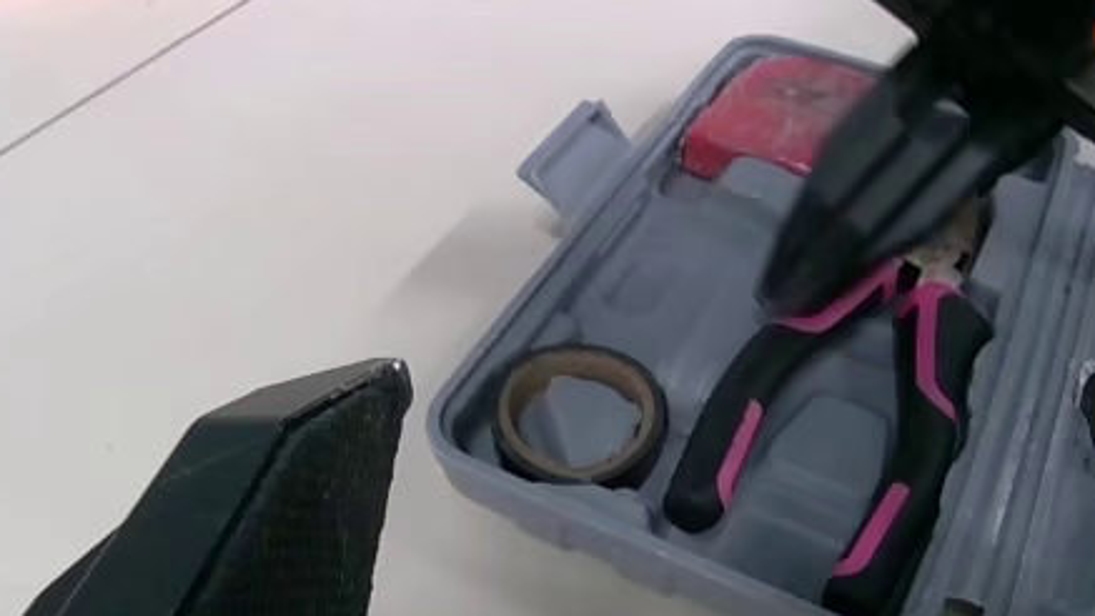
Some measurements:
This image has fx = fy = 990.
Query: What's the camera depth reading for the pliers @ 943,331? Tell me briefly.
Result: About 25.2 centimeters.
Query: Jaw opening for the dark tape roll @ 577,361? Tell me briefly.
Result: Around 4.1 centimeters, I'd say.
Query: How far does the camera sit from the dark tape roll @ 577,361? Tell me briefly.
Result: Roughly 25.1 centimeters from the viewpoint.
